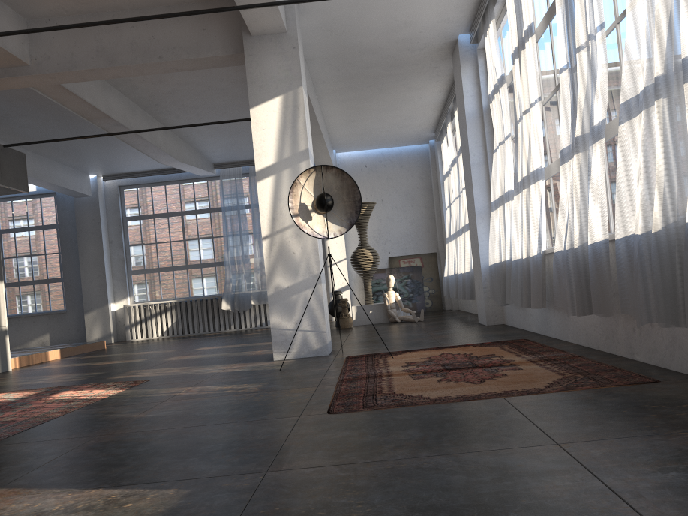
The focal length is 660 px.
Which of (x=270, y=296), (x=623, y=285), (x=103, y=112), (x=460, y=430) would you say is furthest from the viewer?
(x=103, y=112)

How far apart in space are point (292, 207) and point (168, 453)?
3805 millimetres

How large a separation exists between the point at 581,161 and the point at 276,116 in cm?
352

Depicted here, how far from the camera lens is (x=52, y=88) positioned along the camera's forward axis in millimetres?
8377

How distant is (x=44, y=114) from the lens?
10925 mm

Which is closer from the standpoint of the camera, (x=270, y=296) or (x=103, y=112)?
(x=270, y=296)

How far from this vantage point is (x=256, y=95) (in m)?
7.18

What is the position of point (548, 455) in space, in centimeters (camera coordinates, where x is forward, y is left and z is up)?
(230, -72, -70)

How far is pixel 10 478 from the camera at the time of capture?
285cm

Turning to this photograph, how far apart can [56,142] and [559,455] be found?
1244cm

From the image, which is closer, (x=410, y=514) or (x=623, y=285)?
(x=410, y=514)

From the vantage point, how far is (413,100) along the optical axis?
39.6ft

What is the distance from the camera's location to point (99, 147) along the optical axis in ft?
43.8

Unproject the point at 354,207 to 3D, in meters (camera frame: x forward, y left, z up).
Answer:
(6.63, -0.11, 0.50)

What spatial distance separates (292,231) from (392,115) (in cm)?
656

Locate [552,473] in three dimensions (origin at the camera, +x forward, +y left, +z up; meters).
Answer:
(2.09, -0.67, -0.69)

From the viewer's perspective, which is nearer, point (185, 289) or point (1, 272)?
point (1, 272)

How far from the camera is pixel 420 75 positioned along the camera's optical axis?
34.9 feet

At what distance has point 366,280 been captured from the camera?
12.8m

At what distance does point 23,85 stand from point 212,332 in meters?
8.77

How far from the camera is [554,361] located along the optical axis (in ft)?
15.3

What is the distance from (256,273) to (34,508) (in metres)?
13.2

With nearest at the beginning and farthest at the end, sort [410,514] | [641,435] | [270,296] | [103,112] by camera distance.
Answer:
[410,514] → [641,435] → [270,296] → [103,112]
